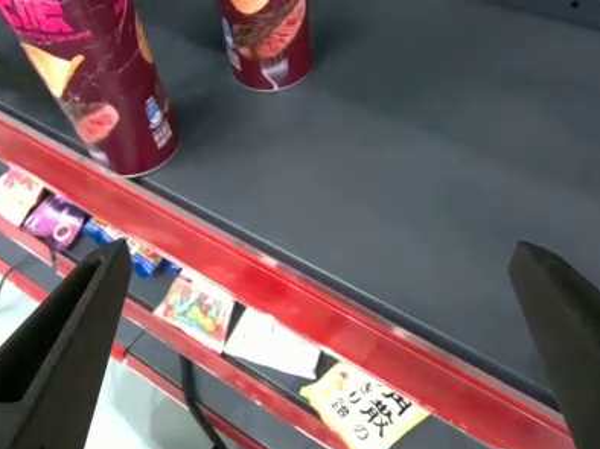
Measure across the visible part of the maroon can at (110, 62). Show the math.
Physical size ~ 6.0 cm
Opposite edges: (55, 97), (145, 40)
Size in pixels = sqrt((145 - 55)**2 + (97 - 40)**2) = 107 px
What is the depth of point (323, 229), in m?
0.30
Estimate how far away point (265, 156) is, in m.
0.34
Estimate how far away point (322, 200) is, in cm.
31.7
